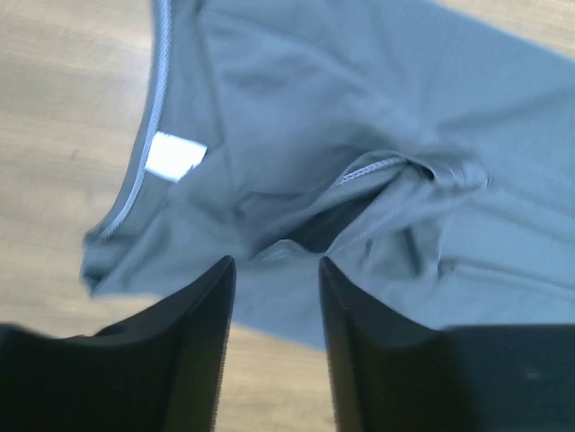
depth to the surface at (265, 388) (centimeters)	26.8
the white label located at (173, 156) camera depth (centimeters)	21.7
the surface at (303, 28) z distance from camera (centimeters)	20.3
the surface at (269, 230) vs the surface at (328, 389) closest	surface at (269, 230)
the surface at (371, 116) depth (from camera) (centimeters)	21.9
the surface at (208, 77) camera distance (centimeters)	20.6
